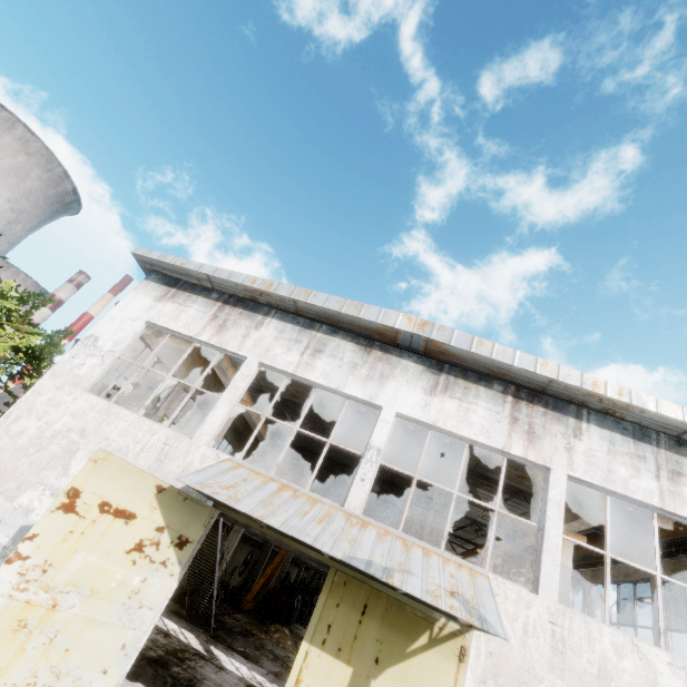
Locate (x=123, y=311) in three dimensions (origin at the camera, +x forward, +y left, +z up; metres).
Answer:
(11.42, 7.00, 1.01)

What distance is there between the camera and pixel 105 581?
626 cm

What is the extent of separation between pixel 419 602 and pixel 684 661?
15.3 feet

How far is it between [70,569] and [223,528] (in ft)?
66.3

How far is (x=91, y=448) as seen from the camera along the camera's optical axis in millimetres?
8808

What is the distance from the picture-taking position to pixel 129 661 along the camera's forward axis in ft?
21.4

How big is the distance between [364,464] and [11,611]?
6.37m

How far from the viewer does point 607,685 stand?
19.7ft

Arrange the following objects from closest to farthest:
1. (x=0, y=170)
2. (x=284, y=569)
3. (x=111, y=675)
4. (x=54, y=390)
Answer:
(x=111, y=675), (x=54, y=390), (x=284, y=569), (x=0, y=170)

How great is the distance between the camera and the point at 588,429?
8.64m

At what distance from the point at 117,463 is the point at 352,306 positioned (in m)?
6.69

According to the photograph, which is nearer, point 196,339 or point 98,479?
point 98,479

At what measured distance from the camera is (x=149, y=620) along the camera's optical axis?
6706mm

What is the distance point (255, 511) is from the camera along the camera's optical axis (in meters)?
6.45

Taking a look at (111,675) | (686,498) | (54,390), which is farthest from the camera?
(54,390)

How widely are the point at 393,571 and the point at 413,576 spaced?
0.38 m

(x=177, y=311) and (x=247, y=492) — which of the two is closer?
(x=247, y=492)

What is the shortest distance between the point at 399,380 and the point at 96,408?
806cm

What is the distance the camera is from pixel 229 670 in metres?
12.0

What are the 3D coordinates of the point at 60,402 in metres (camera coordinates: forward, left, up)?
(9.58, 7.55, -1.59)

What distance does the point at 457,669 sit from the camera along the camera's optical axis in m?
6.18

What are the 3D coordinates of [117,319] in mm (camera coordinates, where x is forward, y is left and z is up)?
(11236, 7059, 753)

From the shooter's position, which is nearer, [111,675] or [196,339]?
[111,675]
